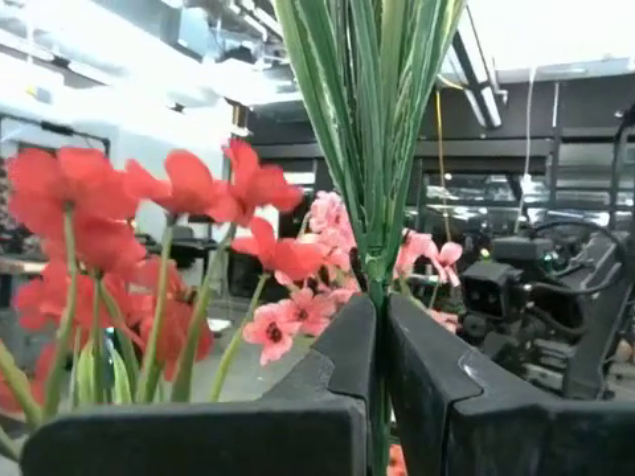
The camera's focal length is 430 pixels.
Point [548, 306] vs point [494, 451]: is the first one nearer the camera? No
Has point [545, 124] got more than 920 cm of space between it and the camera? No
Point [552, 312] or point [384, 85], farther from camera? Point [552, 312]
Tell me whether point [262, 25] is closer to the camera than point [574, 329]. No
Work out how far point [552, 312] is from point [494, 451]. 46 cm
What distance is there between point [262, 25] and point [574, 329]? 344 cm
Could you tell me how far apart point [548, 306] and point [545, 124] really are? 412 cm
